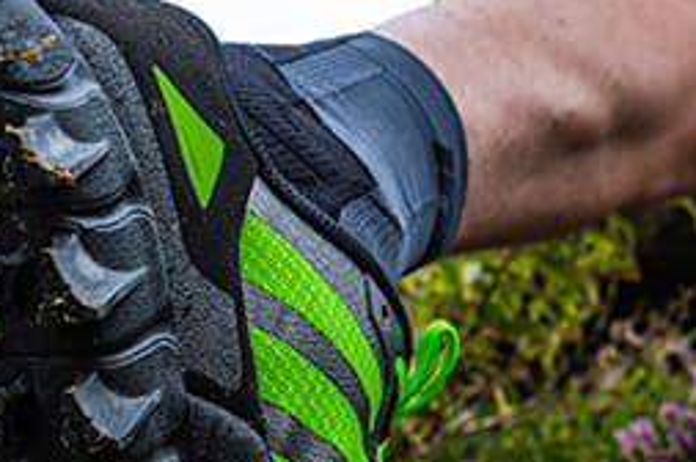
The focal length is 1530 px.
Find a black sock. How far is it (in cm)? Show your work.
Pixel: (359, 138)
Opposite edges: (226, 45), (455, 229)
Span in the image = √((455 − 226)² + (229 − 45)²) = 294 px
True span ≈ 10.0 cm
Distance from the camera = focal length × true span / span in the image = 1530 × 10.0 / 294 = 52.0 cm
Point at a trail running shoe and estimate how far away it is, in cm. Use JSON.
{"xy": [136, 441], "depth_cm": 42.6}
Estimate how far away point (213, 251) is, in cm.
45.6
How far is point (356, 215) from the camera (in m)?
0.508
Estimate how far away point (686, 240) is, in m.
1.389
